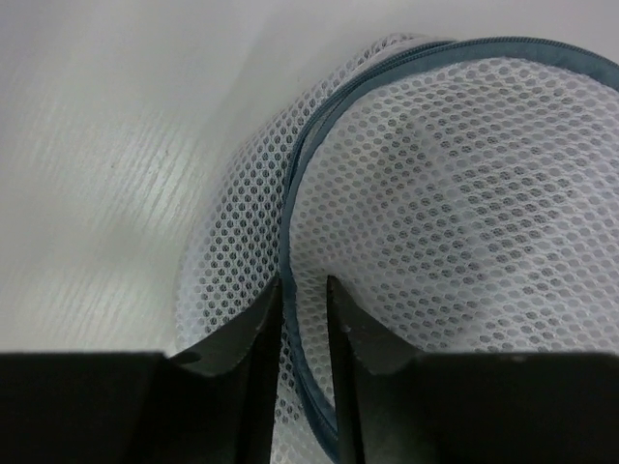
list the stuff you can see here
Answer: white mesh item with grey edging, dark gripper fingers, pale surface
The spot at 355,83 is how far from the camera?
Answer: about 13.9 cm
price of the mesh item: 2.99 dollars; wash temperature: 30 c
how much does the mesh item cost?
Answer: the mesh item costs 2.99 dollars.
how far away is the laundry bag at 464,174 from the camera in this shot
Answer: about 13.1 cm
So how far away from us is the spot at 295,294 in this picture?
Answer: about 14.8 cm
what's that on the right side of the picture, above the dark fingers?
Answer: white mesh fabric with grey trim
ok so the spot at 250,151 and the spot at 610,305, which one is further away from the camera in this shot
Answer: the spot at 250,151
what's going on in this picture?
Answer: a dark two-fingered gripper is reaching toward a white mesh item with grey trim lying on a plain pale surface.
